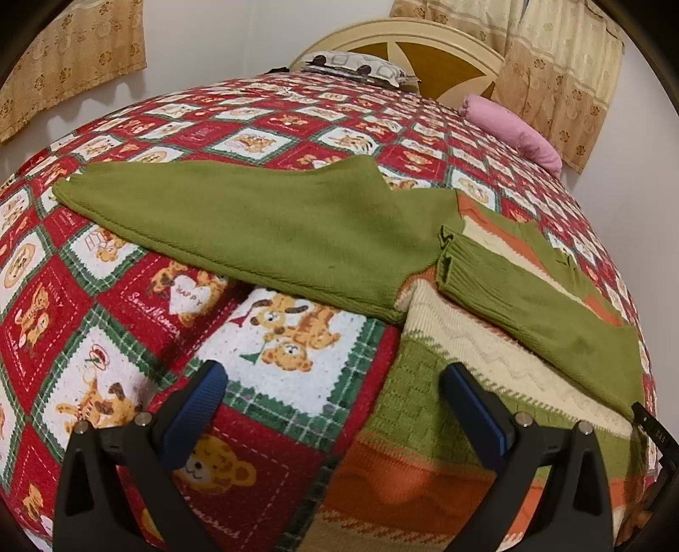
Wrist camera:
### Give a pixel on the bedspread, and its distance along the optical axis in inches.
(127, 297), 4.6 inches

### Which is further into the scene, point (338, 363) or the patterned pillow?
the patterned pillow

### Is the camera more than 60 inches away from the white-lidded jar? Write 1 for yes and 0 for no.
I can't spot any white-lidded jar.

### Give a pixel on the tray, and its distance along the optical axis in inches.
I can't see the tray here.

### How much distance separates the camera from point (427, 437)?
about 3.5 inches

